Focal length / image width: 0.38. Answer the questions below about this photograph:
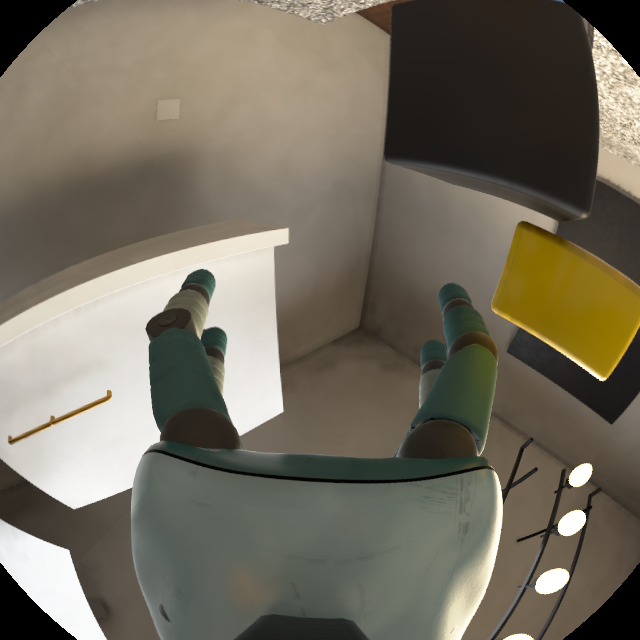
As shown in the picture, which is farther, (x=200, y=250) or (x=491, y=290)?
(x=491, y=290)

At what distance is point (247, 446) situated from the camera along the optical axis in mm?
1255

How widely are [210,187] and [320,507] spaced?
1187 millimetres

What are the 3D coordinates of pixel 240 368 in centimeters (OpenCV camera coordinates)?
(-25.5, 15.6, 73.9)

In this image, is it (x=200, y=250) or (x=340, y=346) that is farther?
(x=340, y=346)

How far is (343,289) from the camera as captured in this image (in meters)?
1.907

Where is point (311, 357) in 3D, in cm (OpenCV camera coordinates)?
(-6.9, 30.5, 195.0)

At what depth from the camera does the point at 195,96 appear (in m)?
0.611

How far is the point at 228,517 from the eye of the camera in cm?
2.4

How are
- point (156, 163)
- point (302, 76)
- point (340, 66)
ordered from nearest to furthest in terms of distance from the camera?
point (156, 163) < point (302, 76) < point (340, 66)

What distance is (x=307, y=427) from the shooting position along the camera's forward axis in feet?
4.616

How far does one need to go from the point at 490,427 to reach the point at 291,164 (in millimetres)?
2170

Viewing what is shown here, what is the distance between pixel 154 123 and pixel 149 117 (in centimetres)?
3.9

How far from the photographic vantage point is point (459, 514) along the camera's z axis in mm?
24

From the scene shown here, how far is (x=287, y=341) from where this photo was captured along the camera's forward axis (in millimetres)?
1749

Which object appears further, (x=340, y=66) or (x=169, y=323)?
(x=340, y=66)

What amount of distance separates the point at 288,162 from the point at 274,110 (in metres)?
0.305

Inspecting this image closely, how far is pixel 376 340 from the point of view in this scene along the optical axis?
218.1cm

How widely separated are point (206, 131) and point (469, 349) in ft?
3.933

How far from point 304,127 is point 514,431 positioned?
2.480m

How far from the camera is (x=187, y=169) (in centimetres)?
79.0

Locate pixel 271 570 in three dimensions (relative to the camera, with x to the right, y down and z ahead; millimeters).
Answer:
(-6, 30, 18)

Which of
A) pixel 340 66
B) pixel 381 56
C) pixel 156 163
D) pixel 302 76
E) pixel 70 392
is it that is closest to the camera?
pixel 70 392
